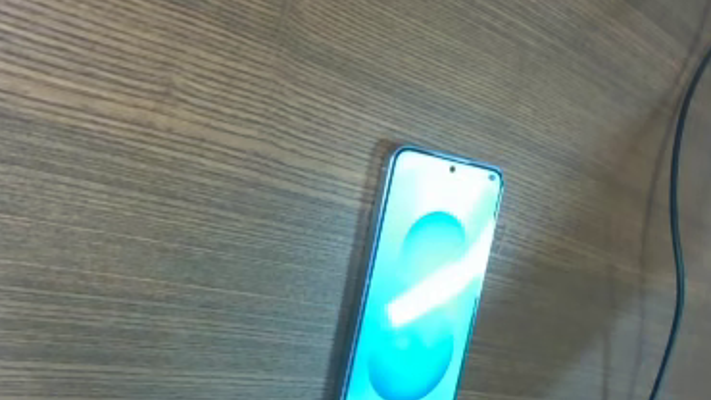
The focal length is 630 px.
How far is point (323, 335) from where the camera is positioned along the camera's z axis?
0.909 ft

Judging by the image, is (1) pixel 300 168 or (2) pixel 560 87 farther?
(2) pixel 560 87

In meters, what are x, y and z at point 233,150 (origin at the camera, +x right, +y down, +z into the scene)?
(-0.048, -0.019, 0.243)

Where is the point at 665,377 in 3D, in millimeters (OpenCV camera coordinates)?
(220, 127, 443)

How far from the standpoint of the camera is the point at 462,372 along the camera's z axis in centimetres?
32.9

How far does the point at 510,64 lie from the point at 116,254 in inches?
8.23

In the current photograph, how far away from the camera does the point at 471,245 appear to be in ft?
1.01

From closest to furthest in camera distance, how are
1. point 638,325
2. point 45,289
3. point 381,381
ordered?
point 45,289 < point 381,381 < point 638,325

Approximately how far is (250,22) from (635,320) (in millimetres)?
317

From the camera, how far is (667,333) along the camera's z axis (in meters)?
0.44

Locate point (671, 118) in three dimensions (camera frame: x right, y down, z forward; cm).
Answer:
(20.0, -5.2, 40.2)

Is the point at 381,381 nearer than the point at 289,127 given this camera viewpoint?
No

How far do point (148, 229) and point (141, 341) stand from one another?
43 mm

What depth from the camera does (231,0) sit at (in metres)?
0.23

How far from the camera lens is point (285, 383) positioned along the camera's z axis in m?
0.27

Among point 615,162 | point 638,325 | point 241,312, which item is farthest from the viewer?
point 638,325

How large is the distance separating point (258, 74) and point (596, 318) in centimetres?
26.5

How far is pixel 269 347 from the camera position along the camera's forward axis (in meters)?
0.26

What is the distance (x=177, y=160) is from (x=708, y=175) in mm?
369

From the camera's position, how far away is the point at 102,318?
0.732 ft

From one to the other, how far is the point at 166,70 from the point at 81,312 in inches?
3.64

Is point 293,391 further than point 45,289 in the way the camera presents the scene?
Yes

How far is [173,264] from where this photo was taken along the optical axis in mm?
235
